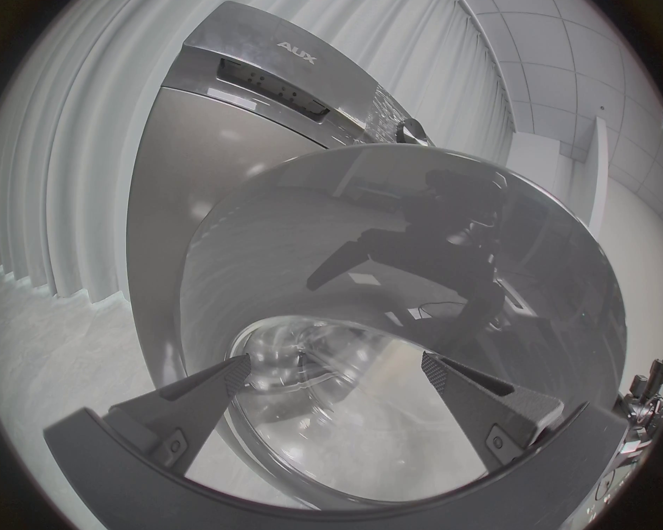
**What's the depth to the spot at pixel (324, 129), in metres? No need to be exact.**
~0.17m

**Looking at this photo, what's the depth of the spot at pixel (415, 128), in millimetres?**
~213mm

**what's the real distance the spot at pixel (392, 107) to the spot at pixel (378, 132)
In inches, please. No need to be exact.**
~2in

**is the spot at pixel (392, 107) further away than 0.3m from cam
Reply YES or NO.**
NO

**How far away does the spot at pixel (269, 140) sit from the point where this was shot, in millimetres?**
~155mm

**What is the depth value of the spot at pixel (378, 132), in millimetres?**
~192mm

